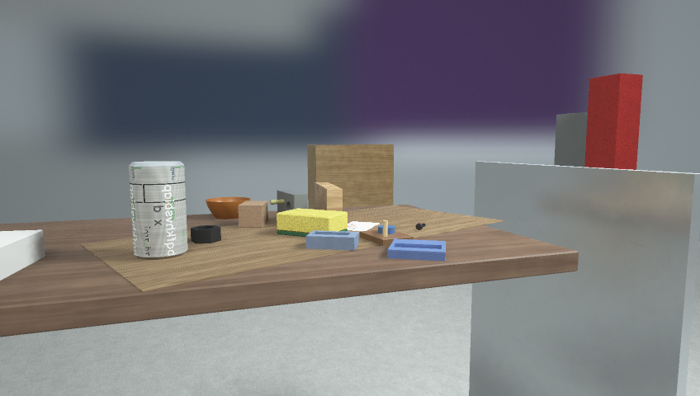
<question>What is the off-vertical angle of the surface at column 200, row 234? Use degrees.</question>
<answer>2 deg</answer>
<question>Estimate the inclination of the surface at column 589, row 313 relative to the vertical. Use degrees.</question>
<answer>0 deg</answer>
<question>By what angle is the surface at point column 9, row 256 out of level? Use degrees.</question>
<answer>90 deg</answer>
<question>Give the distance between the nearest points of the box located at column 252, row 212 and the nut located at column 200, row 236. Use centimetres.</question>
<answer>9.2 centimetres</answer>
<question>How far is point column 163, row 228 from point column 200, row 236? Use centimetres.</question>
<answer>10.1 centimetres</answer>
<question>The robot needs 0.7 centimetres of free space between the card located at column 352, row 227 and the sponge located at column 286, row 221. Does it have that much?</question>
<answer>Yes</answer>
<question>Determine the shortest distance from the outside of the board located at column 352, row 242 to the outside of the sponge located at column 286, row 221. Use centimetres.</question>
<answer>2.7 centimetres</answer>
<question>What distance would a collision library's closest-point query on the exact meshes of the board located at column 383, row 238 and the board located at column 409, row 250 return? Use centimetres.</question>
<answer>1.0 centimetres</answer>
